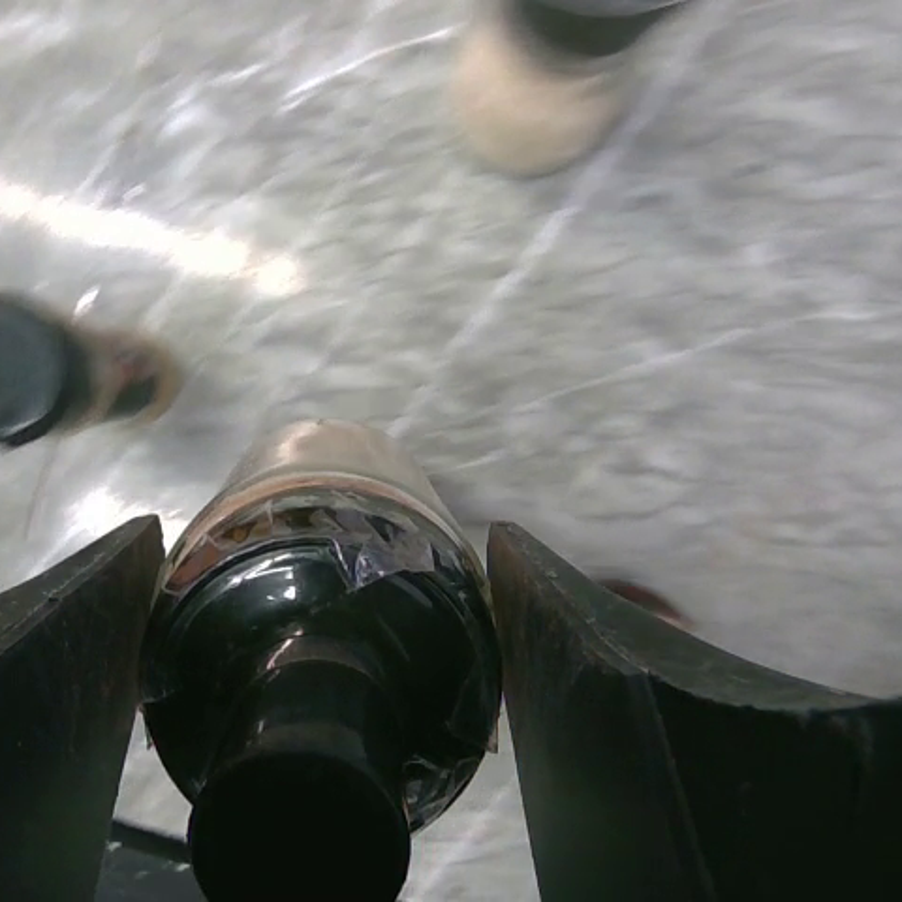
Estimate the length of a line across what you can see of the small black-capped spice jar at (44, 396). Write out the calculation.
Physical size ~ 3.3 cm
Edge pixels: (30, 440), (68, 324)
Apparent size = sqrt((68 - 30)**2 + (440 - 324)**2) = 122 px
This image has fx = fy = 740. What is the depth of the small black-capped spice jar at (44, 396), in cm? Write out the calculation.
Distance from the camera = focal length * physical size / apparent size = 740 * 3.3 / 122 = 20.0 cm
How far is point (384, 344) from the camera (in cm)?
29.3
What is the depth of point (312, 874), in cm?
8.3
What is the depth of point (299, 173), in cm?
29.0
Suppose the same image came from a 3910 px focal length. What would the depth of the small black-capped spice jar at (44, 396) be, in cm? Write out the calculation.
Distance from the camera = focal length * physical size / apparent size = 3910 * 3.3 / 122 = 105.8 cm
